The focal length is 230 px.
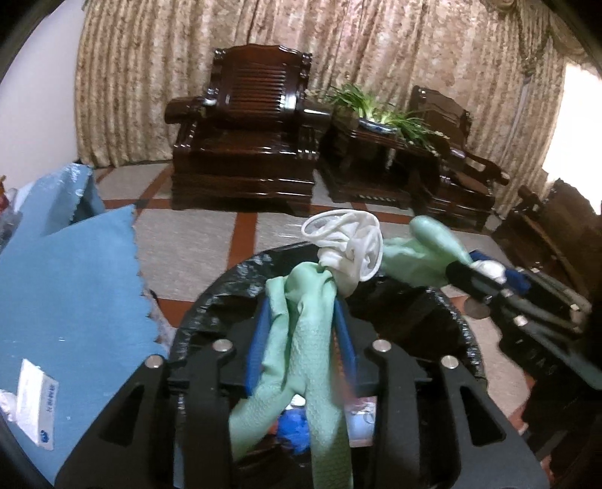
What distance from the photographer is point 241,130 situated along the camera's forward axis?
1.375 metres

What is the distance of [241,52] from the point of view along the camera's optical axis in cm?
115.5

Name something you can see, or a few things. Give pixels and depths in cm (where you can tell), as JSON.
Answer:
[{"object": "black bag", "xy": [210, 301], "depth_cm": 22.1}, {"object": "mint-green rubber glove", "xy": [312, 338], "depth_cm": 9.5}, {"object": "blue cloth", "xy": [68, 285]}, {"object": "small white box", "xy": [36, 406]}]

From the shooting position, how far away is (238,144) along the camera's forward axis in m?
1.117

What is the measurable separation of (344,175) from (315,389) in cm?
142.9

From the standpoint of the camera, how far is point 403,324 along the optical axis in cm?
26.6

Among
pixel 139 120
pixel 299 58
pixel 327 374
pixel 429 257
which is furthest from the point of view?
pixel 139 120

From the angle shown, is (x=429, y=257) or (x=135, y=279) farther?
(x=135, y=279)

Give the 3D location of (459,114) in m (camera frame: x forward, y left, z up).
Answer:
(1.616, -1.556, 1.307)

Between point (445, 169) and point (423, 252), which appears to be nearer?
point (423, 252)

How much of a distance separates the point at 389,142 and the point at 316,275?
1425 millimetres

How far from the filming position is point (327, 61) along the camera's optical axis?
1.333 m

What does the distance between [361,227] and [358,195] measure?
145.1 centimetres

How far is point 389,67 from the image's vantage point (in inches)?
53.92

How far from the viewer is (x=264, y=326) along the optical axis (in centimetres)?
9.5

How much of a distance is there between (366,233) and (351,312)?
0.192m

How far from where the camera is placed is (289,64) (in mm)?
1255

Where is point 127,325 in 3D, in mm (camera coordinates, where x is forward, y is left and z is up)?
(201, 204, -91)
